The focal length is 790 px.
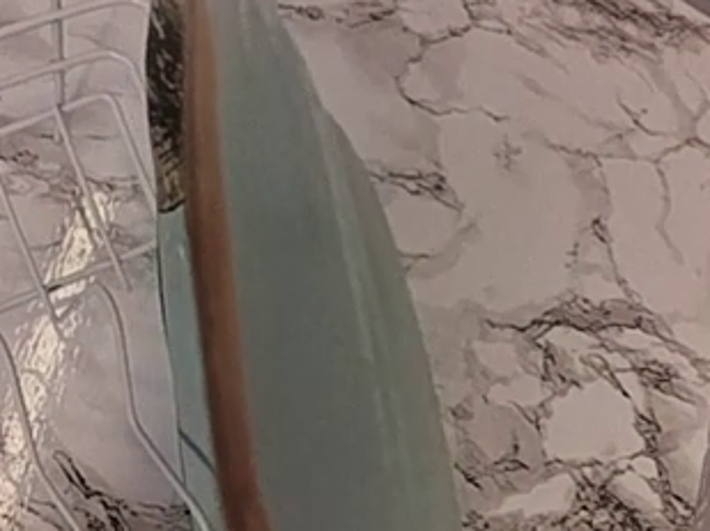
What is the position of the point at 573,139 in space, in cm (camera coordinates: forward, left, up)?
(38.1, -10.8, 6.3)

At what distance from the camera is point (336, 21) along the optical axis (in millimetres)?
350

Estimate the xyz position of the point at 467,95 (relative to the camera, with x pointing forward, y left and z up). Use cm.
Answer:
(36.5, -5.3, 8.0)

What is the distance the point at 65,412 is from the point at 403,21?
0.751 feet

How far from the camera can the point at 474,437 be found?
0.333 metres

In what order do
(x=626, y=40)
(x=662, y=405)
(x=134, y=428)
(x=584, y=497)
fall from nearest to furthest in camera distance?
(x=134, y=428), (x=584, y=497), (x=662, y=405), (x=626, y=40)

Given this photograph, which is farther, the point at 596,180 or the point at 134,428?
the point at 596,180

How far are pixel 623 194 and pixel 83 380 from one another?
0.887ft

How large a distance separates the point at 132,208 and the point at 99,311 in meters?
0.043

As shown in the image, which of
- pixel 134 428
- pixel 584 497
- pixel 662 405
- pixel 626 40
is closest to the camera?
pixel 134 428

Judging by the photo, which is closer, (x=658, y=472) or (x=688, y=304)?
(x=658, y=472)

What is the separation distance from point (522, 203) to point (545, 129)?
0.139 feet

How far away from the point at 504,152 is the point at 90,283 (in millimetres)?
196

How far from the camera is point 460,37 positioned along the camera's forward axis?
0.371 metres

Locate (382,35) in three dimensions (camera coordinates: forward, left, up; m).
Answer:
(0.357, -0.012, 0.106)

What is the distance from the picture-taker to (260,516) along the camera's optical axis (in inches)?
2.25

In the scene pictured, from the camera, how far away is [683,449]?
0.368 metres

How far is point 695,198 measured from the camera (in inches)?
15.84

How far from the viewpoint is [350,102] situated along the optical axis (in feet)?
1.129

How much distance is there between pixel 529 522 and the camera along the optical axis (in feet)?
1.091

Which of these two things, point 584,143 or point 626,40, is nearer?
point 584,143

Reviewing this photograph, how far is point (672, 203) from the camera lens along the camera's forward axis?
1.297ft
